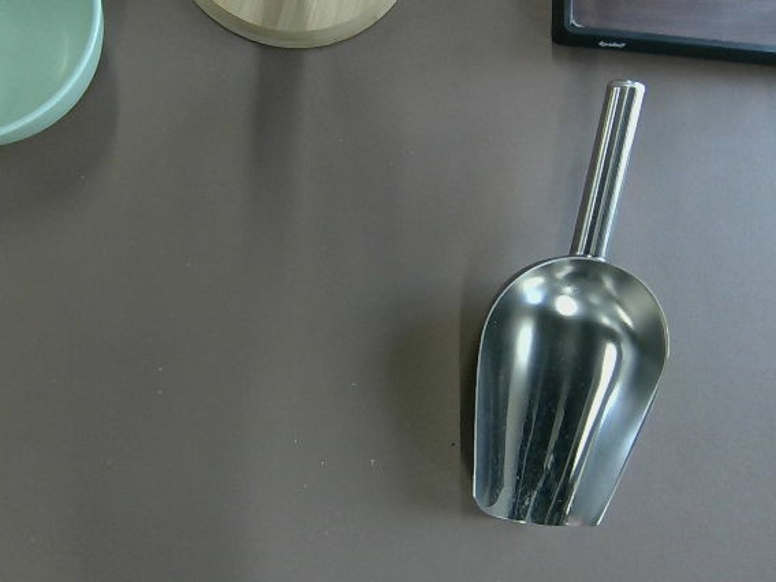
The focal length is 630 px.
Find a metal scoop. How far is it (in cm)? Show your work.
Location: (574, 350)
Opposite edges: (512, 281), (667, 333)
Size in the image = sqrt((667 - 512)^2 + (333 - 281)^2) = 163 px
Physical size ≈ 8.3 cm
Distance from the camera = focal length * physical size / size in the image = 630 * 8.3 / 163 = 32.1 cm
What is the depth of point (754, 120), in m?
0.392
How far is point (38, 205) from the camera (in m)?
0.350
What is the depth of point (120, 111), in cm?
36.1
